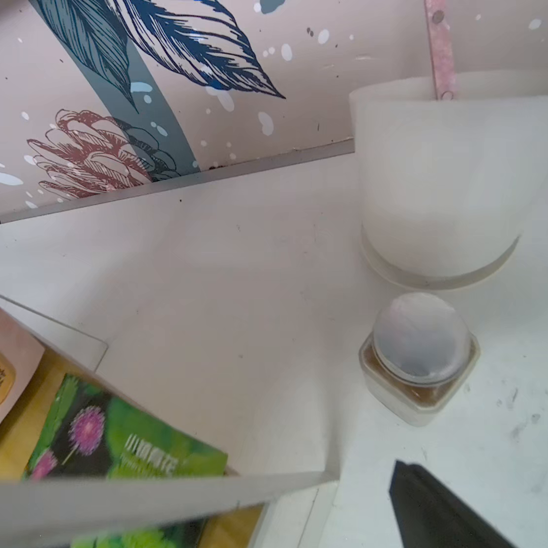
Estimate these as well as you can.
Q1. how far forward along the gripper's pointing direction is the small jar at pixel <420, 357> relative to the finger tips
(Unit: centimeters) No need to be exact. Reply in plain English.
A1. The along-axis distance from the fingertips to the small jar at pixel <420, 357> works out to 7 cm.

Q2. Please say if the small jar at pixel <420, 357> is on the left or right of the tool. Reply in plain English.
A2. To bring the tool in line with the small jar at pixel <420, 357>, nudge it right.

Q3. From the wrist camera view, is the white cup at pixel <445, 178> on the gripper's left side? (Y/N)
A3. N.

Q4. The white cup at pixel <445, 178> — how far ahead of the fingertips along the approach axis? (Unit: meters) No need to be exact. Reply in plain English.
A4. Moving straight along its axis, the tool tip reaches the level of the white cup at pixel <445, 178> after 0.11 m.

